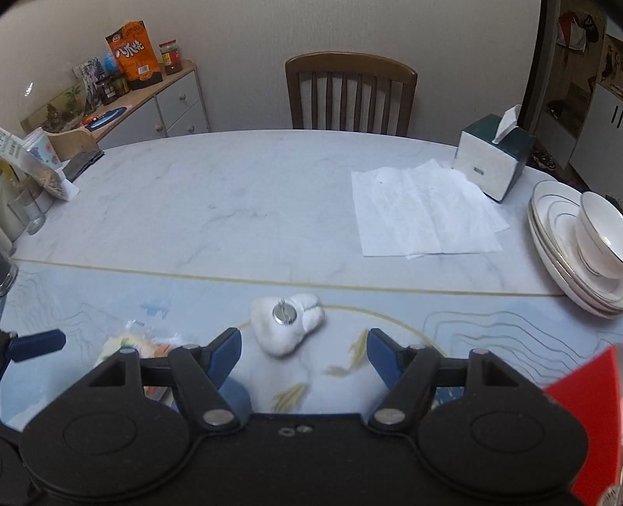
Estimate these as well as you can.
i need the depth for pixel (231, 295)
26.1 cm.
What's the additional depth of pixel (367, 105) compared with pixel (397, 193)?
60.1 cm.
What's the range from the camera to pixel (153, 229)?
32.3 cm.
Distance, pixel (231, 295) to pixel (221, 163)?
23.6 cm.
